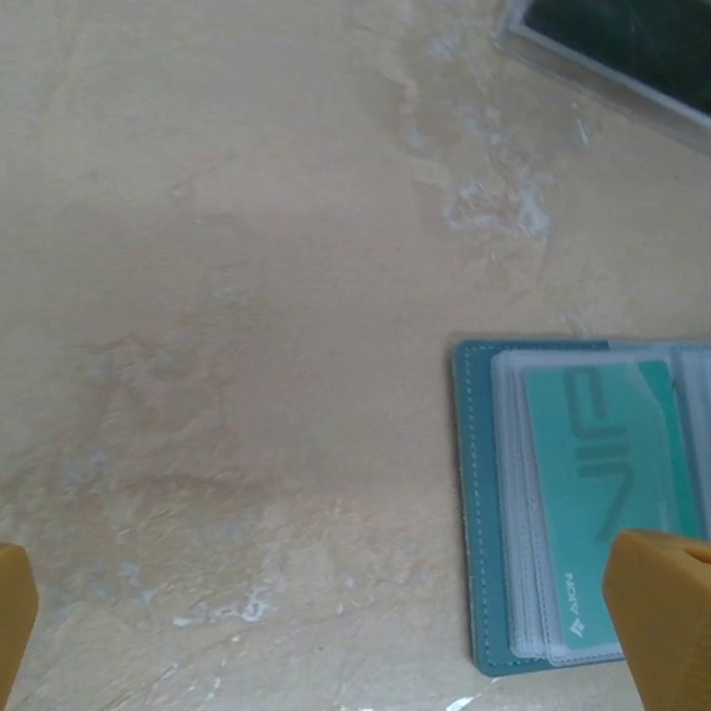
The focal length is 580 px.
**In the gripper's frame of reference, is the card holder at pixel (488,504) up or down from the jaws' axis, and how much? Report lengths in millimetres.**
Down by 51 millimetres

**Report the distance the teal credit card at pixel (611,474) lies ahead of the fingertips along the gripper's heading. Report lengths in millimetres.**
80 millimetres

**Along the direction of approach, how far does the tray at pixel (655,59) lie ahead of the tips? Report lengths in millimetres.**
173 millimetres

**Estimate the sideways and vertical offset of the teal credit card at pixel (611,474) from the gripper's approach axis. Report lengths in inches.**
Right by 3.8 inches, down by 1.7 inches

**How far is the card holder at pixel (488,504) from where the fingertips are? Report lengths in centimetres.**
10.5 centimetres

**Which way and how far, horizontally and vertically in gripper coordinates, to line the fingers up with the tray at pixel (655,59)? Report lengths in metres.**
Right by 0.128 metres, up by 0.076 metres

